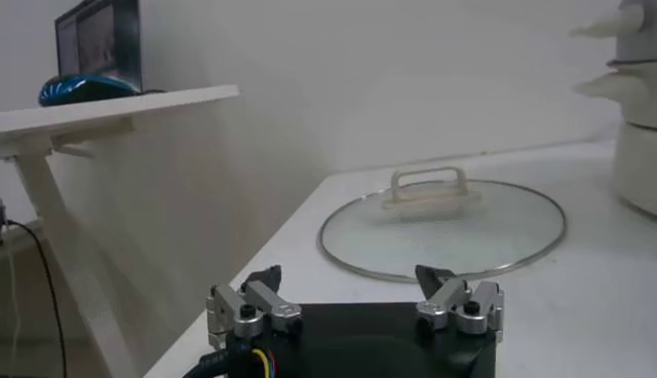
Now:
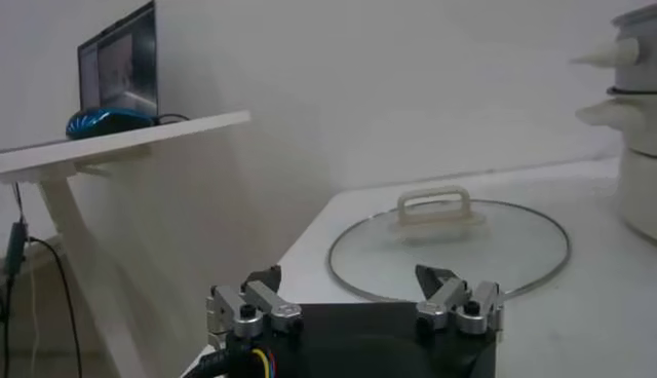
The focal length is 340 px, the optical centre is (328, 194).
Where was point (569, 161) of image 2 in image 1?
[562, 144]
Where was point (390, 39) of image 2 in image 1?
[384, 16]
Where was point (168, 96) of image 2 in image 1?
[153, 73]
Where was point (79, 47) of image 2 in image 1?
[57, 20]
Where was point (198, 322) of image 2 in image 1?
[186, 307]
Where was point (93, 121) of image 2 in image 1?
[69, 89]
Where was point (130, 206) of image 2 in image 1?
[115, 189]
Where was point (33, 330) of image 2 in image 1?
[14, 317]
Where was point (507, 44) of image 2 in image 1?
[503, 22]
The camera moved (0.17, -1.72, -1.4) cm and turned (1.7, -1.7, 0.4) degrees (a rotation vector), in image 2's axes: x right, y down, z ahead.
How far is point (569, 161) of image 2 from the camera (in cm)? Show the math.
Match in image 1: (562, 144)
Lens distortion: small
Corrected for the turn = (562, 144) rotated by (-1.7, 1.7, -0.4) degrees = (576, 152)
Shift in y = 152 - 161 = -9 px, too small to triangulate
Depth ~ 63.7 cm
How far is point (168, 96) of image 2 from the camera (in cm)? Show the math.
Match in image 1: (153, 73)
Lens distortion: small
Corrected for the turn = (153, 73) rotated by (-1.7, 1.7, -0.4) degrees = (166, 87)
Shift in y = 87 - 96 = -9 px, too small to triangulate
Depth ~ 83.4 cm
